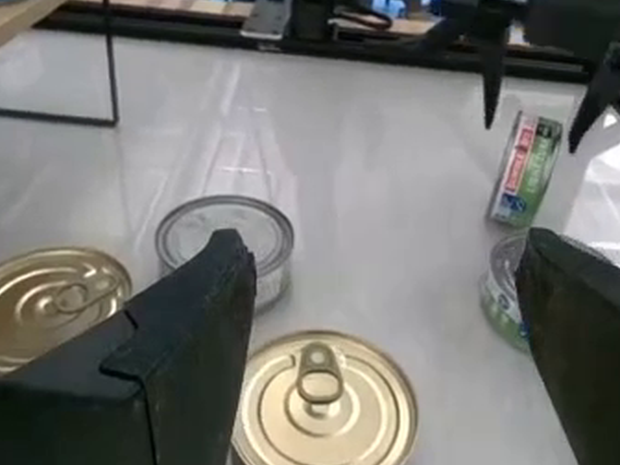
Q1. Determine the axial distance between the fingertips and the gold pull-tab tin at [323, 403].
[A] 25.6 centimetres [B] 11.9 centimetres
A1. B

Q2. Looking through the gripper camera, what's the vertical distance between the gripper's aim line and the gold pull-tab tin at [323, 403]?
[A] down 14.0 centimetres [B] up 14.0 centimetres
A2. A

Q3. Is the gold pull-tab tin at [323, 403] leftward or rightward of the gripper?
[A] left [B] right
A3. A

